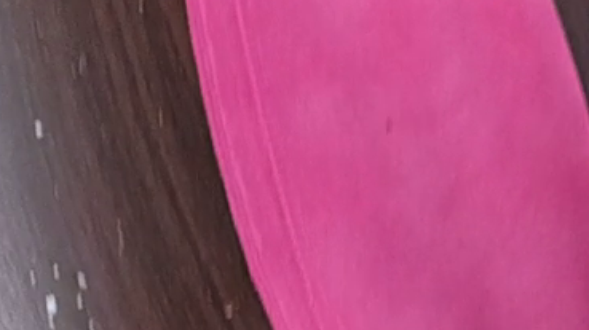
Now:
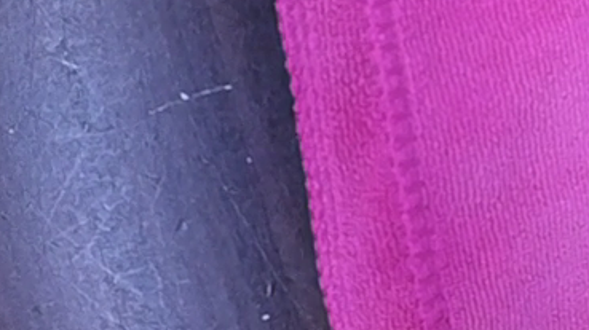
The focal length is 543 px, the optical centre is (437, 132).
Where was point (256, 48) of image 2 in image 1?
out of view
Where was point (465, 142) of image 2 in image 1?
out of view
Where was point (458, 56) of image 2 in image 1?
out of view
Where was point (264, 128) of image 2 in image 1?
out of view
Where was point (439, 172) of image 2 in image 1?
out of view
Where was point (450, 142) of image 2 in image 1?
out of view
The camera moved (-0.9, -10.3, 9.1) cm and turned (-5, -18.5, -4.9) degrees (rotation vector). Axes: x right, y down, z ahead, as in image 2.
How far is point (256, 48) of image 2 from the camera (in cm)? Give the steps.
Match in image 1: out of view, so can't triangulate
Estimated depth: about 9.8 cm
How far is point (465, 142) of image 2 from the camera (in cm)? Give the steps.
Match in image 1: out of view, so can't triangulate
Estimated depth: about 9.5 cm
